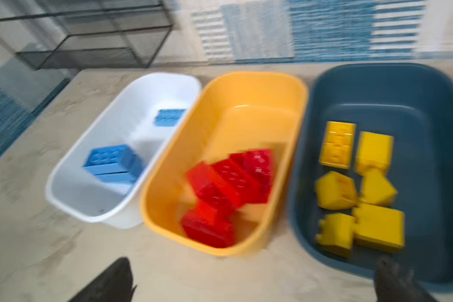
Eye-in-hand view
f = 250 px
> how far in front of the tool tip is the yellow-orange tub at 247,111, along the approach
around 0.324 meters
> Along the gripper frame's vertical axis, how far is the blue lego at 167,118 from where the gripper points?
down: 0.089 meters
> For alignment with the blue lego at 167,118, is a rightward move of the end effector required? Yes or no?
no
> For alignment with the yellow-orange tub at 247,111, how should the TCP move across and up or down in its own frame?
left: 0.007 meters, then down: 0.066 meters
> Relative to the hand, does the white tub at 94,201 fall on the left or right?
left
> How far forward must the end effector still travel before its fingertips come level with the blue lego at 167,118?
around 0.350 meters
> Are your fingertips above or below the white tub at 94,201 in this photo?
below
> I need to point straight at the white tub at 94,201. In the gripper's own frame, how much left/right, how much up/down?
left: 0.249 meters, then down: 0.174 meters
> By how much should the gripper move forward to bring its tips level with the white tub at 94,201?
around 0.244 meters
